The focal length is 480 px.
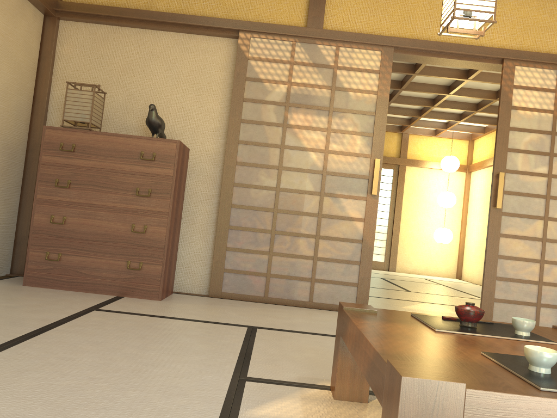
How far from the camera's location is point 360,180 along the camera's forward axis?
4052 millimetres

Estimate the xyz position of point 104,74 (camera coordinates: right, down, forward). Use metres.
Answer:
(-1.51, -1.16, 4.19)

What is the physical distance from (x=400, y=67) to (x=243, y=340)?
507 cm

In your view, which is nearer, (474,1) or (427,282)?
(474,1)

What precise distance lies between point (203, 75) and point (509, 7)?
2738 mm

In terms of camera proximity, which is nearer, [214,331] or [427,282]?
[214,331]

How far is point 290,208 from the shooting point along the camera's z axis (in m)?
4.04

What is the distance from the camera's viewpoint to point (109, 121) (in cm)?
417

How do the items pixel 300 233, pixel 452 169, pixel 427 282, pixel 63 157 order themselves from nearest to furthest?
pixel 63 157
pixel 300 233
pixel 427 282
pixel 452 169

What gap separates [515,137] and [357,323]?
3.20 meters

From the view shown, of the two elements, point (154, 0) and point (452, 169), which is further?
point (452, 169)

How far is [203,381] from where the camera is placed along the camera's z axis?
1.86 metres

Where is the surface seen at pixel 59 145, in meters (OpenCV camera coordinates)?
(-1.62, -0.47, 3.57)

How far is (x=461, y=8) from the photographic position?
252 centimetres

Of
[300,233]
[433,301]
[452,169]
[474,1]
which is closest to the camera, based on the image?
[474,1]

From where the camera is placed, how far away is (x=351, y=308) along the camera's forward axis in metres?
1.83

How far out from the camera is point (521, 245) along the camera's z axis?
4.03m

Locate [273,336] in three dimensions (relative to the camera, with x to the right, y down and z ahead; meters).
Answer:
(-0.03, 0.73, 2.77)

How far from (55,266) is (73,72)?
175 cm

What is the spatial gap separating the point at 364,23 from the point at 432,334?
338 centimetres

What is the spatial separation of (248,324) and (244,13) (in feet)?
8.85

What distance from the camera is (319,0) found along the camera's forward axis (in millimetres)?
4166

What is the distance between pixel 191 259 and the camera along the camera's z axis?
13.5 ft
